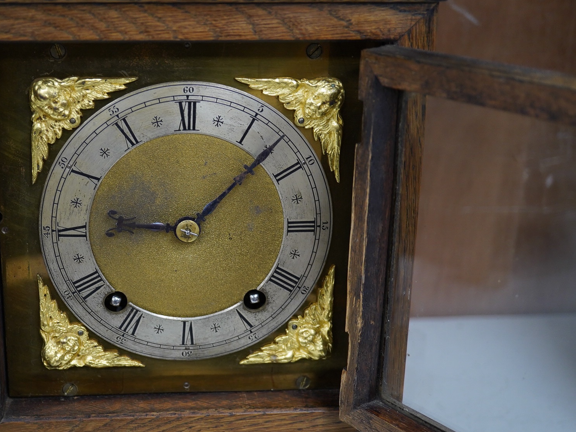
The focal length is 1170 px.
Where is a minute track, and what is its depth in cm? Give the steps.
Position in the image: (149, 132)
Edges: (42, 242), (325, 189)
Size in pixels = sqrt((325 - 42)^2 + (242 - 189)^2) = 288 px
Actual size: about 13.3 cm
Distance = focal length * actual size / size in pixels = 1170 * 13.3 / 288 = 54.0 cm
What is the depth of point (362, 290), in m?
0.531
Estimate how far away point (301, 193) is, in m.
0.542
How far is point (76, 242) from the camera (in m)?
0.542
